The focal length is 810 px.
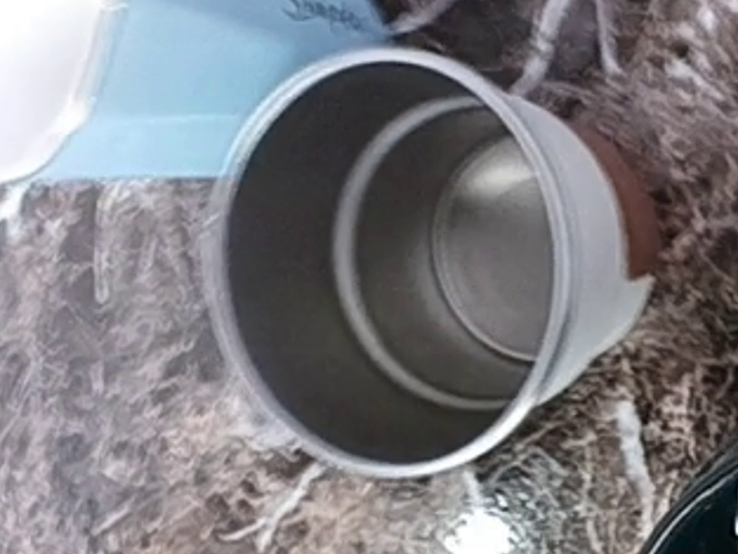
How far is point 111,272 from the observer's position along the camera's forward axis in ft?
1.026

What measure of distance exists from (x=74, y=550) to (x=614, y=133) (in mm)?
303

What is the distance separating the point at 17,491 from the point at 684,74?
35.5 centimetres

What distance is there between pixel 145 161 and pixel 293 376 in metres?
0.057

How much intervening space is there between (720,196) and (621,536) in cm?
9.5

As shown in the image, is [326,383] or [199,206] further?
[199,206]

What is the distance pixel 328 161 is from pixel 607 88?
3.01 inches

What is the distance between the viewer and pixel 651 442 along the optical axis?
0.652 feet

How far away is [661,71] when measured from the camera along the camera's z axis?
0.625 ft

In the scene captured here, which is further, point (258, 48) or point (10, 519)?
point (10, 519)

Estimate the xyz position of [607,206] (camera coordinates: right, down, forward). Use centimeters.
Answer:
(4.6, -1.4, 15.2)

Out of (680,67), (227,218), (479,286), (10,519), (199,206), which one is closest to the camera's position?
(227,218)

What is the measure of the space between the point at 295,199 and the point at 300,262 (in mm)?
15

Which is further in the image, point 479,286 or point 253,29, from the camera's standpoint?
point 479,286

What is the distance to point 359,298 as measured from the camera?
198mm

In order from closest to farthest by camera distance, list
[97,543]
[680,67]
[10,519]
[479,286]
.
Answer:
1. [680,67]
2. [479,286]
3. [97,543]
4. [10,519]

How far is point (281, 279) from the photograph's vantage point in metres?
0.177

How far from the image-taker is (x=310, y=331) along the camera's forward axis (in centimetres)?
18.0

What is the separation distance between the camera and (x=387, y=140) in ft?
0.610

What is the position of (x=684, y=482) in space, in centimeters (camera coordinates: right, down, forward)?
(8.2, 5.3, 19.4)

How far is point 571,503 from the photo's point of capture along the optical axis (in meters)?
0.213

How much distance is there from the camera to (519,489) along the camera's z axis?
221 mm

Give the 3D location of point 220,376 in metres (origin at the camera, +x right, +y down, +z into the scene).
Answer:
(-0.053, 0.035, 0.283)
